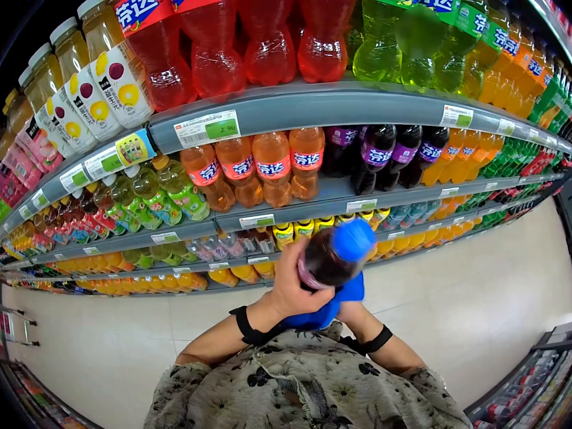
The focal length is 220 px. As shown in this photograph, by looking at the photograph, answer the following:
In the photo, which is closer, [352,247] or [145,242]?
[352,247]

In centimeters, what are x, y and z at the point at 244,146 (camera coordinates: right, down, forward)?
(-7.0, -11.4, 35.3)

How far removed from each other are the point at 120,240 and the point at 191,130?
519 millimetres

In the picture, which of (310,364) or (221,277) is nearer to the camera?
(310,364)

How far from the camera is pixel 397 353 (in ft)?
1.005

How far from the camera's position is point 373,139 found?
14.15 inches

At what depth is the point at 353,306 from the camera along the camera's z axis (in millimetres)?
335

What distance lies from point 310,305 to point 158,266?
2.601 ft

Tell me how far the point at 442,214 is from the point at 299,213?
64.1cm

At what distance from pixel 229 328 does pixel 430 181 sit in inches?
23.36

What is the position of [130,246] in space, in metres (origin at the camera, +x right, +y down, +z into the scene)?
(-0.481, 0.094, 0.548)

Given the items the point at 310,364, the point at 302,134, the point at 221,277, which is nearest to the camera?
the point at 310,364

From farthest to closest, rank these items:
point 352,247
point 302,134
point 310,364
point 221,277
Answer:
point 221,277 → point 302,134 → point 310,364 → point 352,247

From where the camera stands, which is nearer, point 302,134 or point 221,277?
point 302,134

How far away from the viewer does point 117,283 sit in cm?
92.1

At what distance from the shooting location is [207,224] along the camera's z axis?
0.500 meters

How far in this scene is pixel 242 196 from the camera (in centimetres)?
48.4

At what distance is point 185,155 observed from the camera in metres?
0.337

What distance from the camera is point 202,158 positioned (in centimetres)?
35.0

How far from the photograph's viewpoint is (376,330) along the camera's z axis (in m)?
0.332

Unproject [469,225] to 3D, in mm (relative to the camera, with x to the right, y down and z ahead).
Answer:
(1094, 60, 978)

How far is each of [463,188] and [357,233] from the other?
25.15 inches

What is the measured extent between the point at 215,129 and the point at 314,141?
0.170 meters
